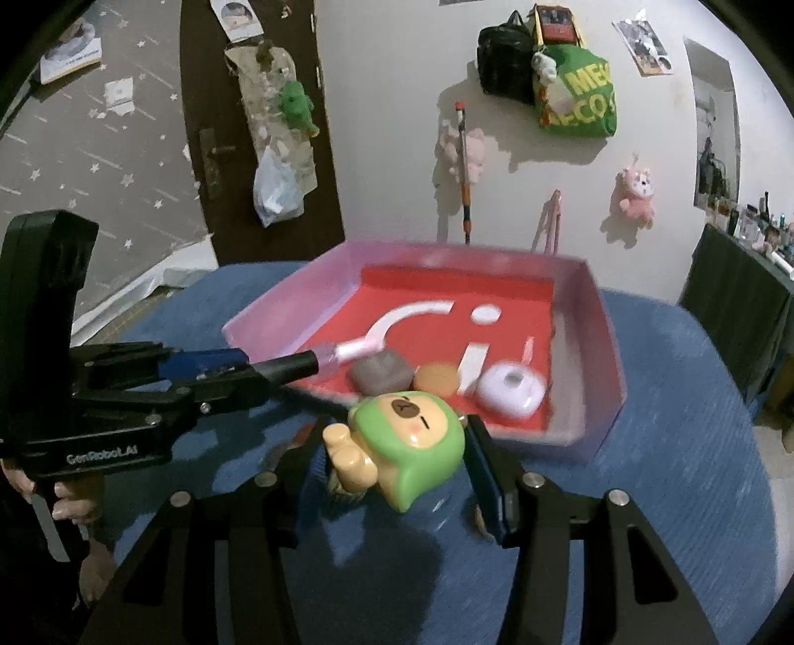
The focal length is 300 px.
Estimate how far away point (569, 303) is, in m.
0.32
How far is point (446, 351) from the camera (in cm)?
29.4
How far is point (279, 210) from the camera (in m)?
0.96
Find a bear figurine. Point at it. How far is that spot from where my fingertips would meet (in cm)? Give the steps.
Where the fingertips would meet: pixel (400, 428), depth ≈ 12.9 cm
Bear figurine: pixel (407, 446), depth ≈ 8.8 cm
Ahead = object depth − fingertip depth = 8.8 − 12.9 = -4.1 cm
Right of the fingertips ≈ 0.2 cm
Down from the fingertips ≈ -0.6 cm
Straight-line distance = √(ahead² + right² + down²) = √((-4.1)² + 0.2² + (-0.6)²) = 4.1 cm
